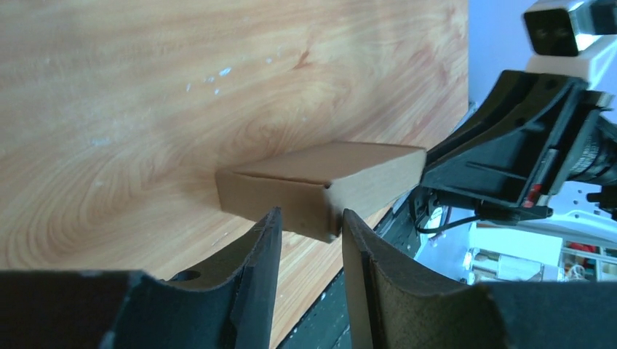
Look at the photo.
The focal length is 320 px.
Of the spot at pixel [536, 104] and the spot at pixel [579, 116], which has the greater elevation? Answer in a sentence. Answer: The spot at pixel [579, 116] is higher.
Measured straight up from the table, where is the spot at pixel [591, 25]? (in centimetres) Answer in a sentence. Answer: It's 17.1 cm up.
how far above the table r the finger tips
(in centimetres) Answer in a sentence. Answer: The tips are 7.2 cm up.
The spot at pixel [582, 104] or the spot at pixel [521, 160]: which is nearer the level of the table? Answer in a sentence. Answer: It's the spot at pixel [521, 160].
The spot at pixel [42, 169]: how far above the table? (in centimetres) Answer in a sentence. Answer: It's 0.0 cm up.
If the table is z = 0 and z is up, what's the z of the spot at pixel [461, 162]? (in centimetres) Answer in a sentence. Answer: Its height is 10.4 cm.
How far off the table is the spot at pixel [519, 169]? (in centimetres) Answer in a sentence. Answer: Its height is 14.0 cm.
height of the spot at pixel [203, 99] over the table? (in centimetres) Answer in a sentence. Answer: It's 0.0 cm up.
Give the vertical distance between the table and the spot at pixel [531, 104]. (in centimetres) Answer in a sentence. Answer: Its height is 14.3 cm.
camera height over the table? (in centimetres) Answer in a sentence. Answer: The camera is at 16.2 cm.
